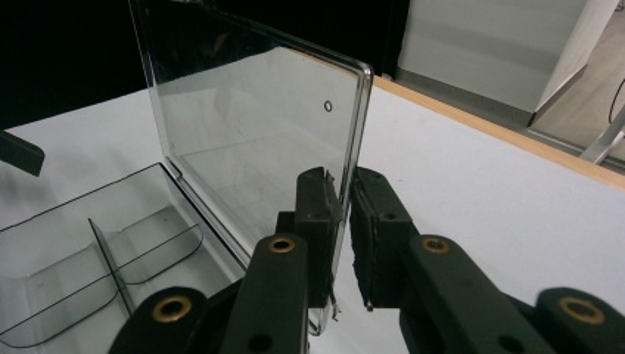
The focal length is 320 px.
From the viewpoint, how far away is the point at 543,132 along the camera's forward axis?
4.645 feet

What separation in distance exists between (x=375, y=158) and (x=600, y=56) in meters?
2.57

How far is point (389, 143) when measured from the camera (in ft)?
1.11

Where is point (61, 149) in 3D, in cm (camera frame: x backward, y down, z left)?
(-34.4, -2.9, 27.1)

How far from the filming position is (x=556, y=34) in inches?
48.90

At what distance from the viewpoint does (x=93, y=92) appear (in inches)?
31.96

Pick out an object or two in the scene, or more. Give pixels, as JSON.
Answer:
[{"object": "lid", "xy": [252, 124]}]

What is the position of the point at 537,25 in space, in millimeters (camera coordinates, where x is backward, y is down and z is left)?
(-1261, -598, -894)

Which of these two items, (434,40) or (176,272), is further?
(434,40)

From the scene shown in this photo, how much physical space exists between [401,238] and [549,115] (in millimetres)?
1844

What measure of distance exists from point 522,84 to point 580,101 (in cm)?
48.1

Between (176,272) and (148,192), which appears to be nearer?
(176,272)

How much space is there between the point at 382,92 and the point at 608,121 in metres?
1.66

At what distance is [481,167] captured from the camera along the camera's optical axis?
306mm

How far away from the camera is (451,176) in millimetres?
298

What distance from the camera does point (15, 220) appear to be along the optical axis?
0.27 metres

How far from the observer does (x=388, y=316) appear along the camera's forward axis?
19.9 centimetres

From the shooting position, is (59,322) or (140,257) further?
(140,257)
